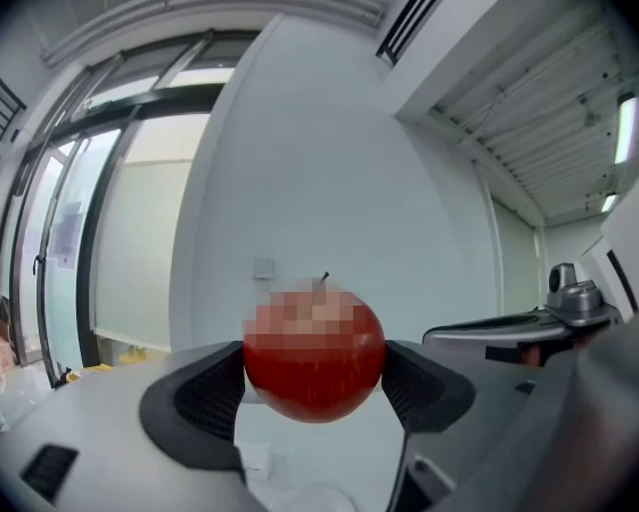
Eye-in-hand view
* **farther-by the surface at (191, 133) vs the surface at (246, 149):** 23 cm
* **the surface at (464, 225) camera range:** 108 cm
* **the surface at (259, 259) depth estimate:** 64 cm
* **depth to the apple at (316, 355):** 6 cm
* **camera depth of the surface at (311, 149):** 77 cm
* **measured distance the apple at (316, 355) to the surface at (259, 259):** 63 cm
